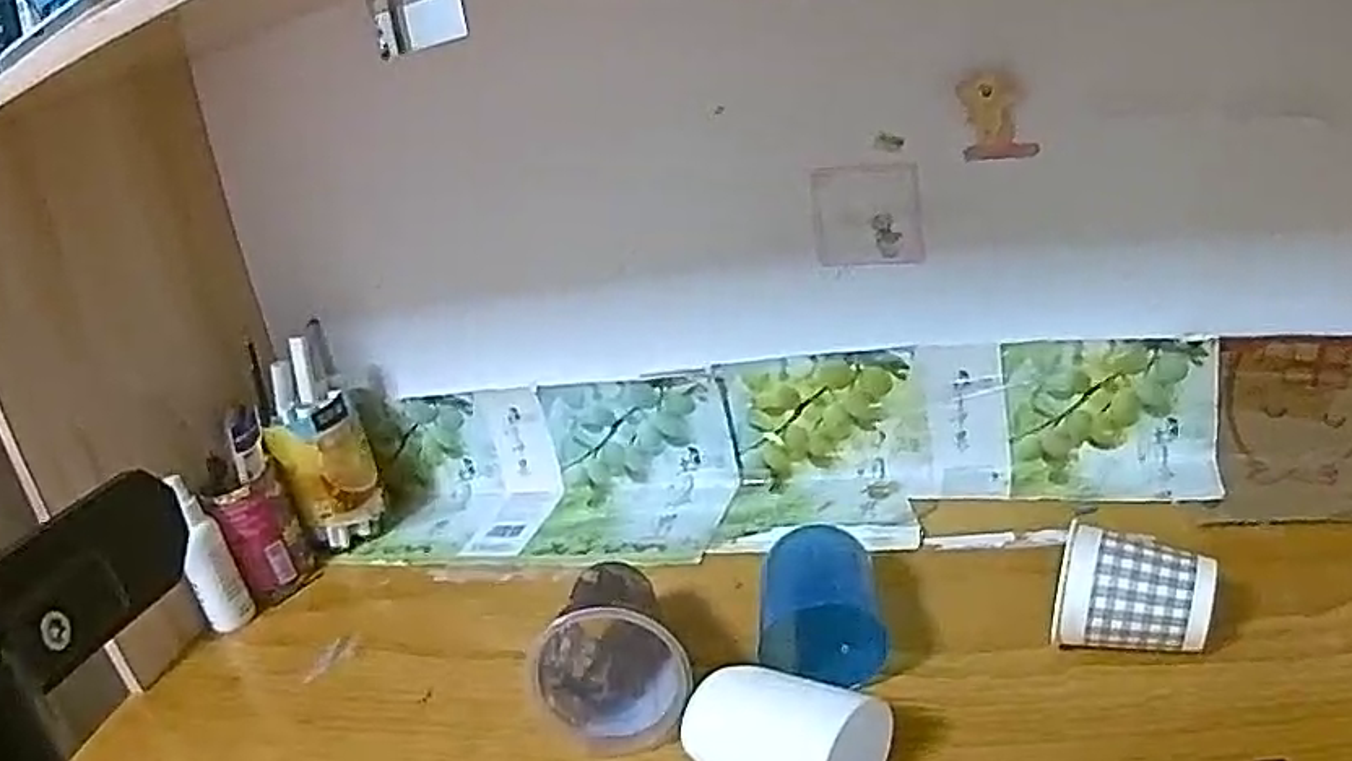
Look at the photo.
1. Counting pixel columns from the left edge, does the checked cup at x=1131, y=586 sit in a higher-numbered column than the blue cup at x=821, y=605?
yes
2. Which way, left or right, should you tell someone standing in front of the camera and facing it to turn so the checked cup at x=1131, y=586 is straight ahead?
left
